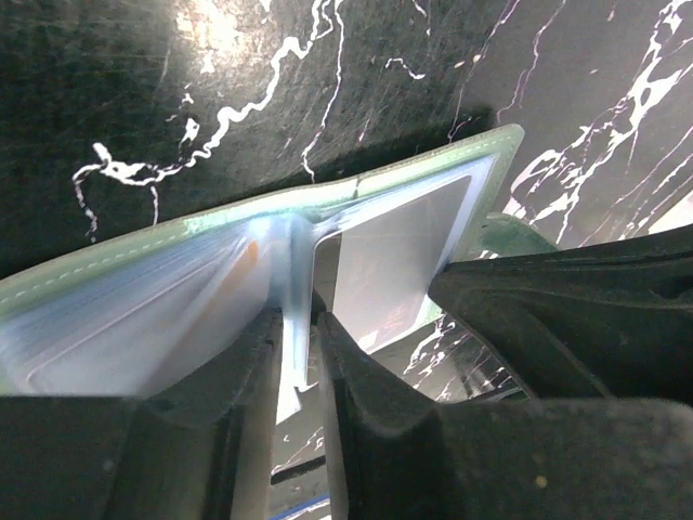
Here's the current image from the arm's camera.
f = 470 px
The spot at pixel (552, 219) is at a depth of 8.5 in.
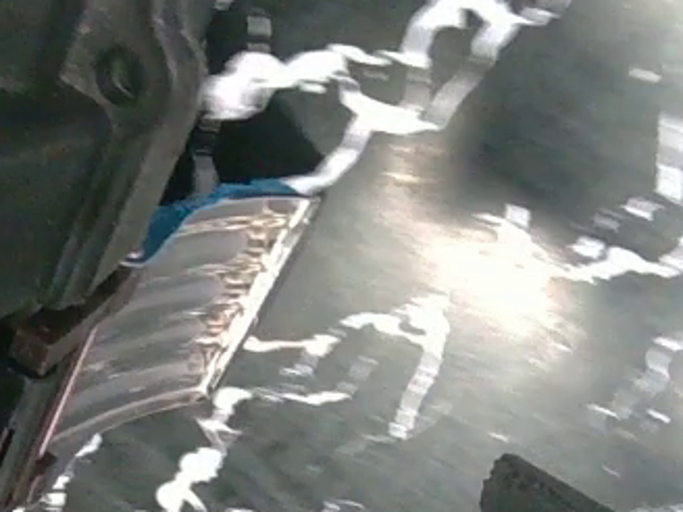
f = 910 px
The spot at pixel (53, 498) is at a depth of 11.0 in.
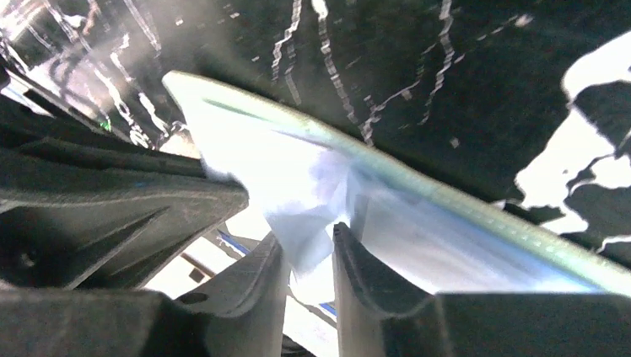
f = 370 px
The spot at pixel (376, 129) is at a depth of 4.0 in.
